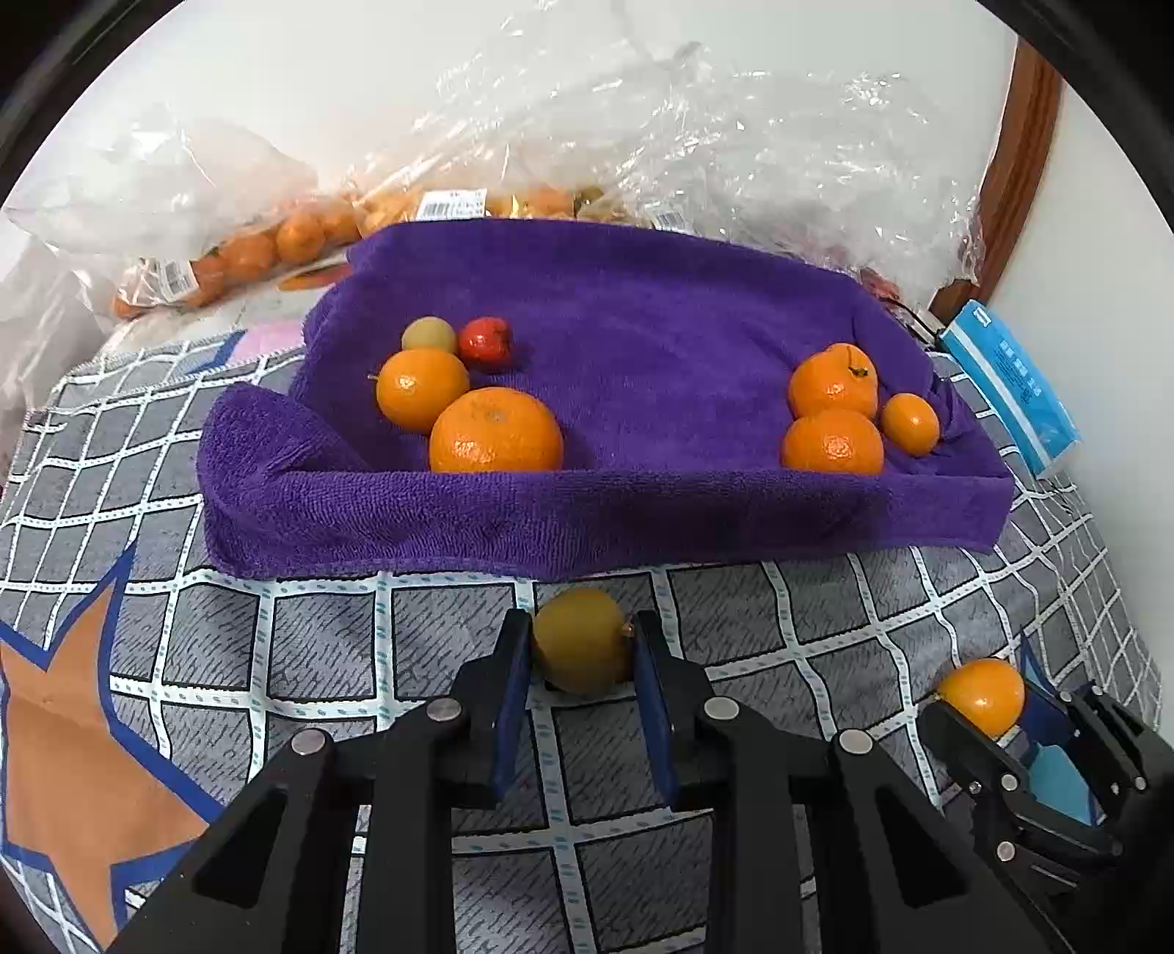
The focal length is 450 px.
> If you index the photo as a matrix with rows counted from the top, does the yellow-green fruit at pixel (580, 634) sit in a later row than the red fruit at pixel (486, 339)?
yes
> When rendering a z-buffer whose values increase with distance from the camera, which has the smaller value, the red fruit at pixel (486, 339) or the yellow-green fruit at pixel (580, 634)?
the yellow-green fruit
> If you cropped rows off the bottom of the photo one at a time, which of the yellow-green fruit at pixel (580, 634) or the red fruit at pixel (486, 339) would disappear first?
the yellow-green fruit
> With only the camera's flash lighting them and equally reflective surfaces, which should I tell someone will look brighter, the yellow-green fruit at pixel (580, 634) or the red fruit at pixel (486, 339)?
the yellow-green fruit
